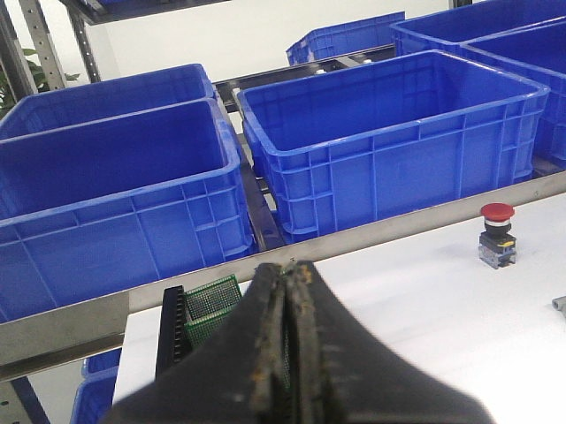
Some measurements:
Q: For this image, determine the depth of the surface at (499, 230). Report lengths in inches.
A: Approximately 21.4 in.
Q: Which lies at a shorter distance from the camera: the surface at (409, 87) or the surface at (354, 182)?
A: It looks like the surface at (354, 182) is nearer.
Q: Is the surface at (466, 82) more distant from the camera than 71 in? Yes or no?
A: No.
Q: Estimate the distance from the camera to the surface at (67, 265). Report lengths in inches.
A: It's roughly 22.3 in from the lens.
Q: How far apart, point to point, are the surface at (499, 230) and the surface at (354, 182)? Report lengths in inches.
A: Just about 7.6 in.
